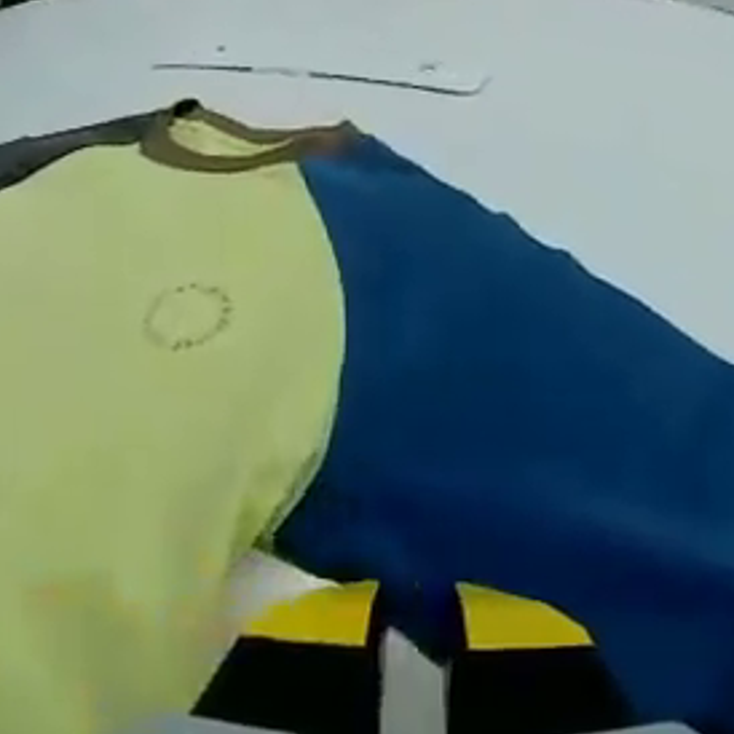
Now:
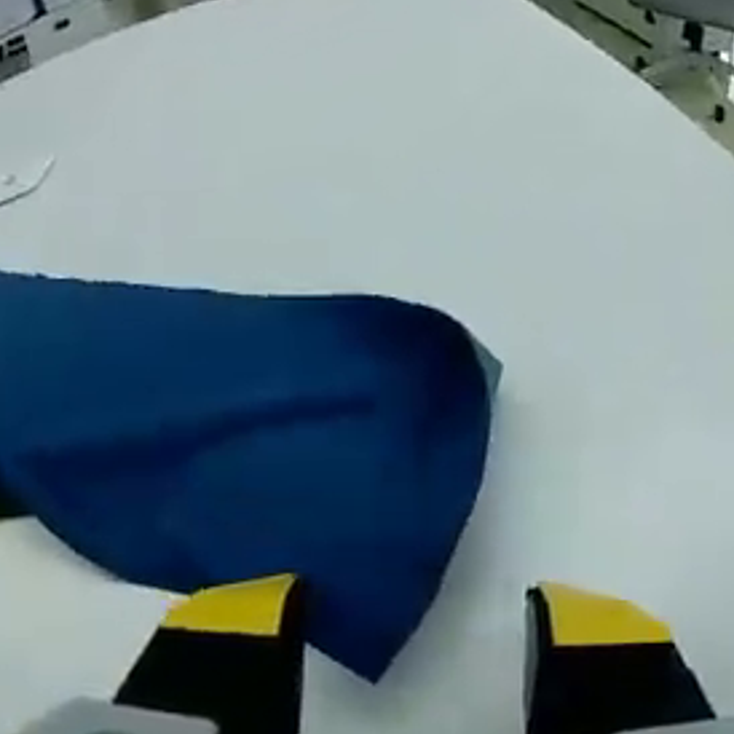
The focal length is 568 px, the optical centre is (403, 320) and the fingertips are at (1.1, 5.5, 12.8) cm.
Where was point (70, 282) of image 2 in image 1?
[548, 252]
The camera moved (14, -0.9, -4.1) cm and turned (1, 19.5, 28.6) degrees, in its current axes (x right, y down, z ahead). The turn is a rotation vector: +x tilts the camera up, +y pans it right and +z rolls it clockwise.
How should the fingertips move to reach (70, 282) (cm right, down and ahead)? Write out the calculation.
Same point in image 1: (548, 252)
Lens distortion: too large to triangulate
Estimated depth ≈ 25.7 cm
Right of the camera ≈ -17.2 cm
Down from the camera ≈ -2.0 cm
From the fingertips = (right, down, depth) − fingertips = (-17.2, -2.0, 25.7) − (1.1, 5.5, 12.8) = (-18.3, -7.5, 12.9) cm
Would closing now pinch that exact spot? no
